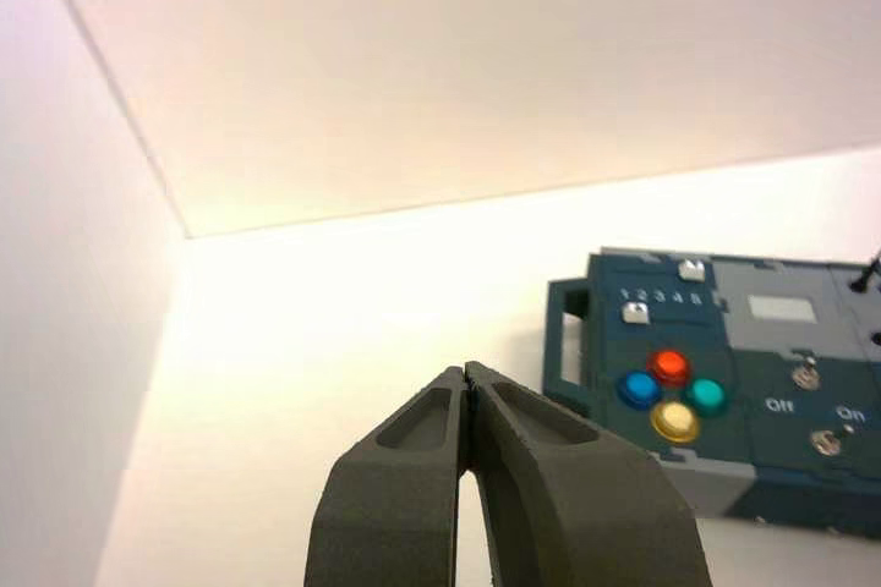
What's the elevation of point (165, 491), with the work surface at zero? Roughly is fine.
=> Its height is 0 millimeters.
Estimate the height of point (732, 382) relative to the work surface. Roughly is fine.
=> It's 82 millimeters up.
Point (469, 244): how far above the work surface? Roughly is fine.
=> It's 0 millimeters up.
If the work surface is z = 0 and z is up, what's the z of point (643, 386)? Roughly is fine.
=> Its height is 90 millimeters.
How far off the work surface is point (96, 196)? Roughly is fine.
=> It's 152 millimeters up.
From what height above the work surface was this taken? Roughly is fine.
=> It's 442 millimeters up.
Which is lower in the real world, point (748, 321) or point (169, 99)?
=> Point (748, 321) is lower.
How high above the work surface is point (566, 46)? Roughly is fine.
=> Its height is 182 millimeters.
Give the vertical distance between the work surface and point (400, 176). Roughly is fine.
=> It's 47 millimeters up.
